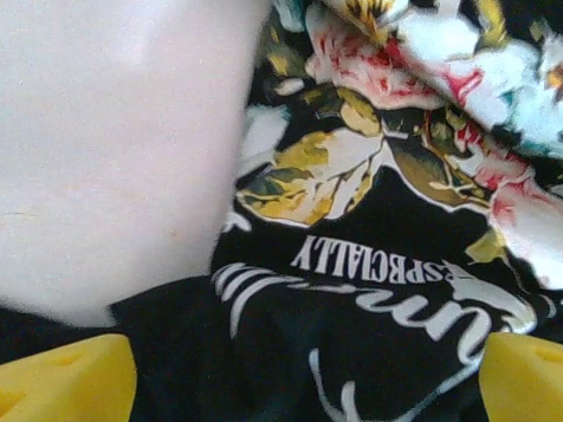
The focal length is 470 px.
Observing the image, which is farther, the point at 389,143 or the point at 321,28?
the point at 321,28

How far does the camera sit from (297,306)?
0.110m

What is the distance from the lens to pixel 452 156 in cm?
14.1

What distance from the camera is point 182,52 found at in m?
0.174

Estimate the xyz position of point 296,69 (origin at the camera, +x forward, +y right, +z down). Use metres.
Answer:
(0.164, 0.005, -0.051)

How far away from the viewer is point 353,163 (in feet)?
0.435

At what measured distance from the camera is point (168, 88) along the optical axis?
0.564ft

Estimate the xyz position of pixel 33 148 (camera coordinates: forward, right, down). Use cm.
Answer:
(16.0, -8.5, -2.2)

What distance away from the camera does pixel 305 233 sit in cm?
12.8

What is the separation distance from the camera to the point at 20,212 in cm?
15.8

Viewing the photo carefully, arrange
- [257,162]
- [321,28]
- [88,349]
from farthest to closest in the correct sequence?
[321,28] > [257,162] > [88,349]

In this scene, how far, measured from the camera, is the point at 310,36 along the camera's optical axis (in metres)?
0.164

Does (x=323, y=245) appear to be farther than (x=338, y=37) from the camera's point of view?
No

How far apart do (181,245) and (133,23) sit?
0.085 m

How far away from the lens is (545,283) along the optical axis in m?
0.129

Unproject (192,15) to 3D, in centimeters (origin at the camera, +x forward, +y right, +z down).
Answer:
(17.6, -3.4, -7.5)

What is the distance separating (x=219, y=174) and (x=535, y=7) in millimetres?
116

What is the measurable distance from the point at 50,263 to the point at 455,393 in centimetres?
13.0

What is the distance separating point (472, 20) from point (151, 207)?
0.394 feet

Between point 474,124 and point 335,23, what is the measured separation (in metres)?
0.059

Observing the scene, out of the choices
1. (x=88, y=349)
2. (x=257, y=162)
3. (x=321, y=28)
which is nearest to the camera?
(x=88, y=349)

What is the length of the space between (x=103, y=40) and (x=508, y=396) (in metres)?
0.166

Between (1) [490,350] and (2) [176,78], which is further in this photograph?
(2) [176,78]
